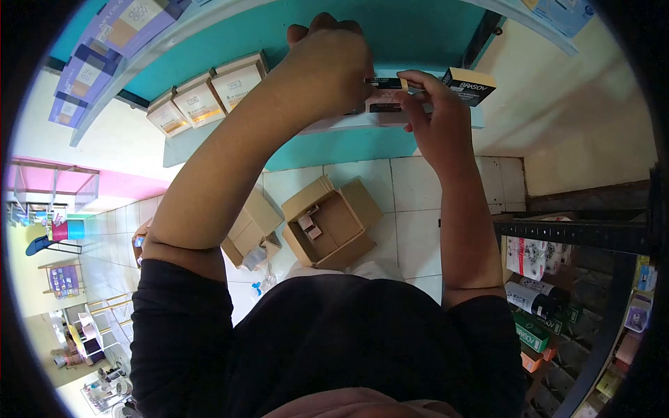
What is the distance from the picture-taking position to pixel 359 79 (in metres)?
0.154

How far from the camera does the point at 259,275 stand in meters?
0.943

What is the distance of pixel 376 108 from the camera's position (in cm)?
27.2

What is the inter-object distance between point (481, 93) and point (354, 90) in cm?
21.6

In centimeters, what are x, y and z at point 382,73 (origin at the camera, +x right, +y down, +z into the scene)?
(7.3, -22.7, 28.0)

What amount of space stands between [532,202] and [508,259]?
0.811 meters

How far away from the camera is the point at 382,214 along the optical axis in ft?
2.909

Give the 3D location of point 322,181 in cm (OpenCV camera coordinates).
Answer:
(-5.8, -14.6, 88.8)

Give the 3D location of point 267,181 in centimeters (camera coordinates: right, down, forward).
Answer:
(-33.4, -16.9, 99.8)

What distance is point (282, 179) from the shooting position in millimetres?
977

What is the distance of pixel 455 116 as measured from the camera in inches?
7.55

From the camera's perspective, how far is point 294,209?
0.886 m

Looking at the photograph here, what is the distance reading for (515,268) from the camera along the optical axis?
35.7 centimetres

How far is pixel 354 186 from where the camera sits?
34.15 inches
